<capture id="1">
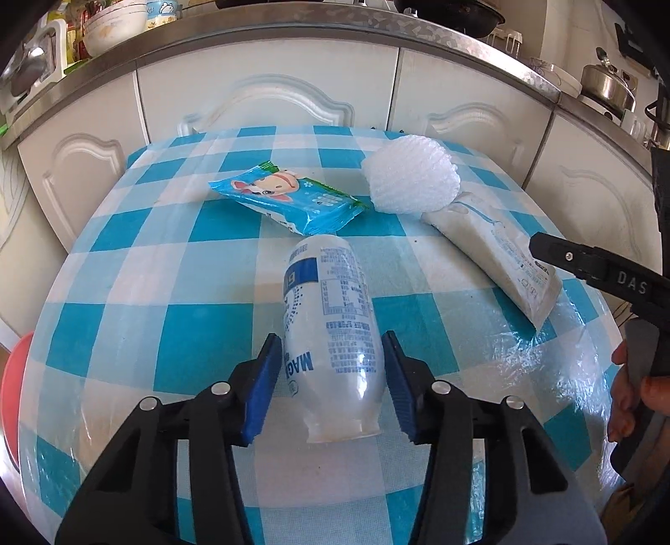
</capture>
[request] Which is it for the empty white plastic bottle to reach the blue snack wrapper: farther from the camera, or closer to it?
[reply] Farther.
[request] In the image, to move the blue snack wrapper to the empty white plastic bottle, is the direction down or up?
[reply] Down.
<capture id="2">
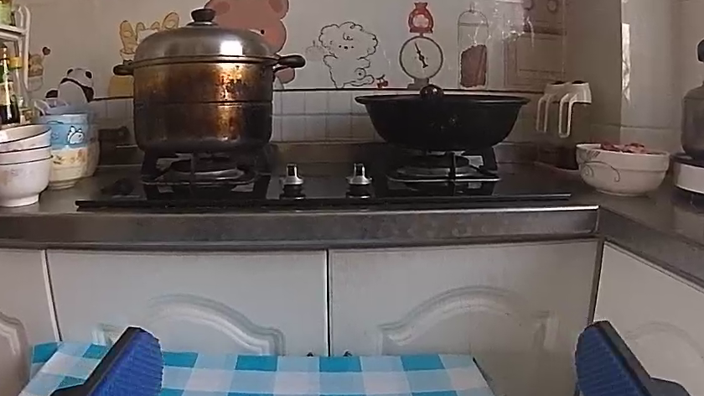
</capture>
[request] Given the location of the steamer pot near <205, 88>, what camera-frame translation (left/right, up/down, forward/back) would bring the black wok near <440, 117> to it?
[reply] Left by 37.3 centimetres, up by 4.4 centimetres, back by 4.9 centimetres.
